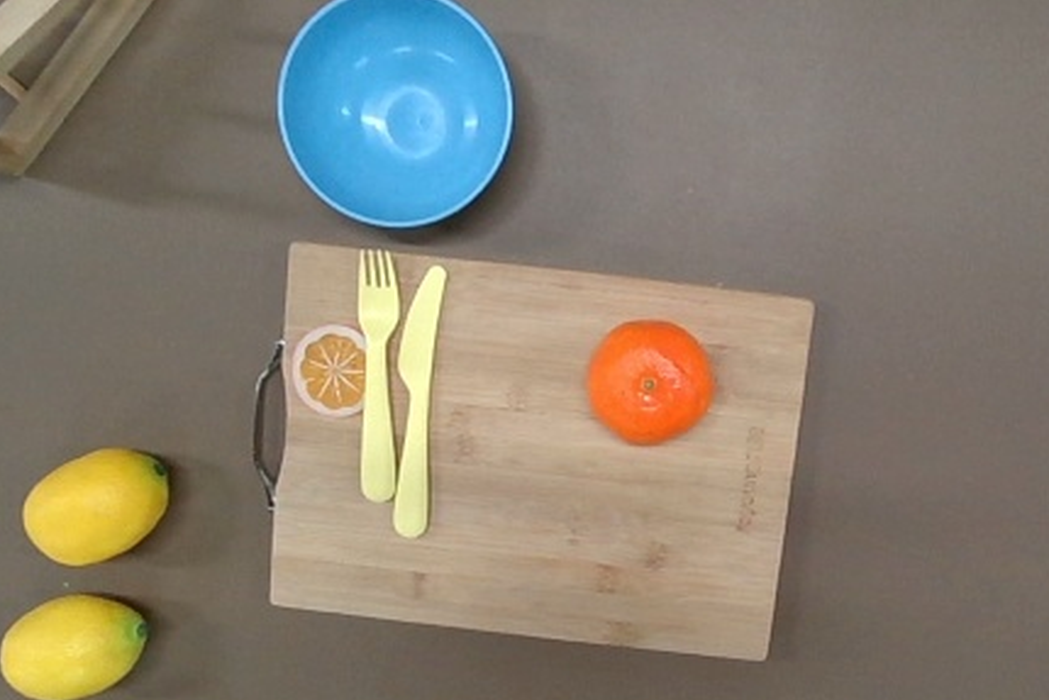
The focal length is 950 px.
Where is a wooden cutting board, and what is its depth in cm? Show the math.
Pixel: (569, 532)
Edges: (285, 422), (789, 481)
Size in the image = √((789 − 285)² + (481 − 422)²) = 507 px
True size ≈ 32.5 cm
Depth = focal length × true size ÷ size in the image = 950 × 32.5 ÷ 507 = 60.9 cm
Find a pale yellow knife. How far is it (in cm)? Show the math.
Pixel: (418, 337)
Edges: (406, 535), (425, 274)
Size in the image = √((425 − 406)² + (535 − 274)²) = 262 px
True size ≈ 16.7 cm
Depth = focal length × true size ÷ size in the image = 950 × 16.7 ÷ 262 = 60.6 cm
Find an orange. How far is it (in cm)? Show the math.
Pixel: (652, 374)
Edges: (589, 381), (713, 381)
Size in the image = 713 − 589 = 124 px
True size ≈ 7.2 cm
Depth = focal length × true size ÷ size in the image = 950 × 7.2 ÷ 124 = 55.2 cm
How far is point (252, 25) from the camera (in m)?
0.586
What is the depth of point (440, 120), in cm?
58.2
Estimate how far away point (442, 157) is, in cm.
58.4
